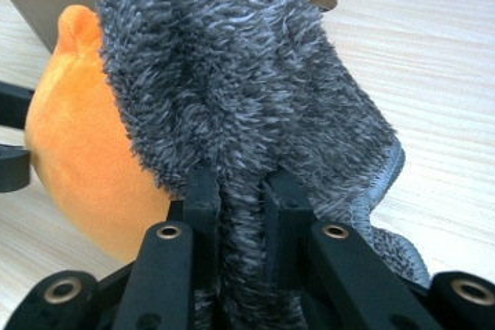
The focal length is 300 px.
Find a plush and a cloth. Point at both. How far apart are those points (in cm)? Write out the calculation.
Plush: pixel (83, 158), depth ≈ 11.0 cm
Cloth: pixel (248, 88), depth ≈ 8.4 cm
Gap across the image ≈ 6.1 cm
Depth gap = 11.0 − 8.4 = 2.6 cm
Straight-line distance = √(gap across the image² + depth gap²) = √(6.1² + 2.6²) = 6.6 cm
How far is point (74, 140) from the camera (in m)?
0.11
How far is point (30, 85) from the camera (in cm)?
31.6
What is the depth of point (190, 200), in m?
0.08
